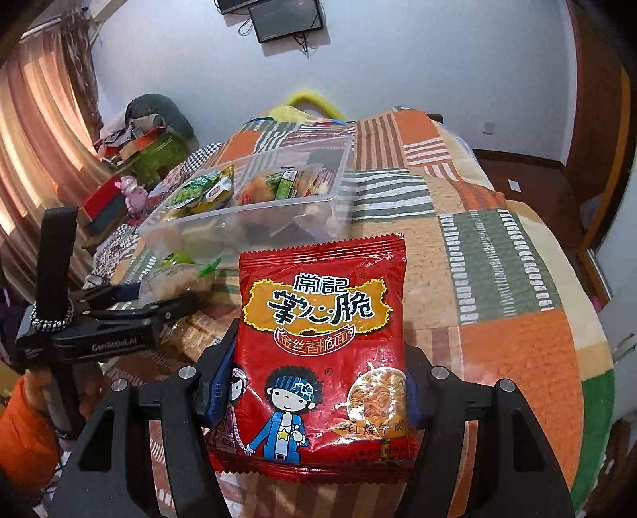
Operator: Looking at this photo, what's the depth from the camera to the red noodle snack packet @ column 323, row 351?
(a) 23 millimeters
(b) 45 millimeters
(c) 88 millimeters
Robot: c
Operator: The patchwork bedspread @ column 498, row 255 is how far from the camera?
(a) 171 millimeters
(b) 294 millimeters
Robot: a
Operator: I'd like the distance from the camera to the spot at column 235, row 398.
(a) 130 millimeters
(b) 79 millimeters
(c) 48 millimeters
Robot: b
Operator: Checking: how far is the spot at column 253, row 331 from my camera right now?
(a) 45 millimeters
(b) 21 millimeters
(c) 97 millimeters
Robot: c
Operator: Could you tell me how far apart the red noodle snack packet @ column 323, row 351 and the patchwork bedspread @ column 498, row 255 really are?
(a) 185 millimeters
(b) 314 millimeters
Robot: a
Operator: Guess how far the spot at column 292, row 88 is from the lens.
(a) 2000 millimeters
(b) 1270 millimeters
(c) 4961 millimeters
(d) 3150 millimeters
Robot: b
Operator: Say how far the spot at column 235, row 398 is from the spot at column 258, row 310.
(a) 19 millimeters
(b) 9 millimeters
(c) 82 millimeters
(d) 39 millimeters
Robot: d
